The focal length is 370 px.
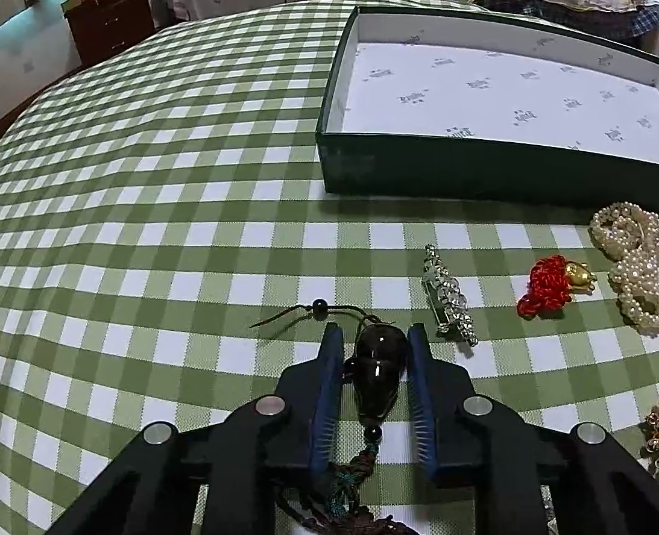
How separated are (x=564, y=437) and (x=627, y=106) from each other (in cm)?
30.8

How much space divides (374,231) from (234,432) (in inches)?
4.32

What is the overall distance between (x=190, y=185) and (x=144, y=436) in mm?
150

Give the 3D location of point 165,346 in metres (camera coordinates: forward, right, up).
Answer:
(0.137, -0.066, -0.032)

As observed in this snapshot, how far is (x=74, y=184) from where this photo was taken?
8.20 inches

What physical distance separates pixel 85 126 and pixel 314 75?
0.675 ft

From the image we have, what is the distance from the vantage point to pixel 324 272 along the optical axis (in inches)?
5.94

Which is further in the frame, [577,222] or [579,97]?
[579,97]

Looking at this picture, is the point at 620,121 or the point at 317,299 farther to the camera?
the point at 620,121

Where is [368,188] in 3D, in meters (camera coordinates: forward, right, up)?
(0.168, 0.018, 0.036)

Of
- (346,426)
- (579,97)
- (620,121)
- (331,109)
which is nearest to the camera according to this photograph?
(346,426)

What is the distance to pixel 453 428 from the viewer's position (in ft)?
0.241

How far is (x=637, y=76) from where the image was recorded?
9.67 inches

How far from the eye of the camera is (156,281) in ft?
0.510

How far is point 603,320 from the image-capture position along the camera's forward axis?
123 mm

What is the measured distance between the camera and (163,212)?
0.180 metres

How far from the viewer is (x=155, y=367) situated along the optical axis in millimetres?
131

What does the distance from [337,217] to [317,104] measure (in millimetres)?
104

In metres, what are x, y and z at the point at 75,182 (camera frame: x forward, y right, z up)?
(0.210, -0.179, 0.054)

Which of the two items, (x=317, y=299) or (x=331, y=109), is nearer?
(x=317, y=299)

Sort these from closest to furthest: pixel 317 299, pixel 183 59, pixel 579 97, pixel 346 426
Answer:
pixel 346 426 → pixel 317 299 → pixel 579 97 → pixel 183 59

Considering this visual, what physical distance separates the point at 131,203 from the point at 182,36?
0.301 meters

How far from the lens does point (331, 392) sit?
93 millimetres
